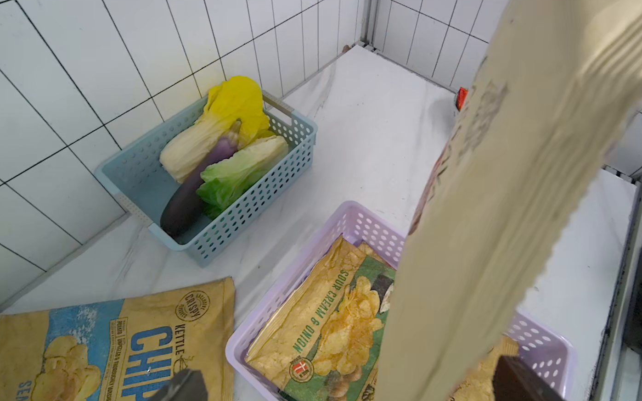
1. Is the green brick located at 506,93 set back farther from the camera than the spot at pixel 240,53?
no green brick visible
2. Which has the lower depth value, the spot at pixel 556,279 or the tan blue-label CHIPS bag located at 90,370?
tan blue-label CHIPS bag located at 90,370
